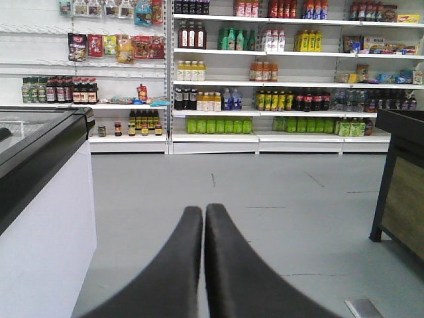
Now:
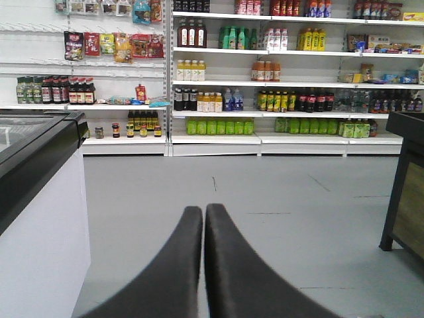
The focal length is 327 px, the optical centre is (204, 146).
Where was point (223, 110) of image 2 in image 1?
[222, 109]
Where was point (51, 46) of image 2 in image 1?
[55, 47]
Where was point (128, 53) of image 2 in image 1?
[130, 54]
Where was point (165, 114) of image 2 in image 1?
[165, 113]
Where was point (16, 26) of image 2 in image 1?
[22, 28]
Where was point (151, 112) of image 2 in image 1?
[152, 112]
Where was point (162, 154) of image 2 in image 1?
[163, 152]
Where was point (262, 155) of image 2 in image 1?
[259, 153]
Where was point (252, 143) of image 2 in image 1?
[251, 141]
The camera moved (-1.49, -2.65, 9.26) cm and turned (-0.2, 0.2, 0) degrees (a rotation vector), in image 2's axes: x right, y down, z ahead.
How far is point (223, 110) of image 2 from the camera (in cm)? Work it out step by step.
Match in image 1: (222, 109)
Lens distortion: small
Corrected for the turn = (222, 109) rotated by (0.2, -0.2, 0) degrees = (221, 108)
Parallax in x = 221 - 223 = -2 px, too small to triangulate
Estimated depth ~ 322.6 cm
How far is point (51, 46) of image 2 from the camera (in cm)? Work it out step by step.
Match in image 1: (55, 47)
Lens distortion: small
Corrected for the turn = (55, 47) rotated by (0.2, -0.2, 0) degrees = (53, 46)
Parallax in x = 53 - 51 = 2 px, too small to triangulate
Estimated depth ~ 307.0 cm
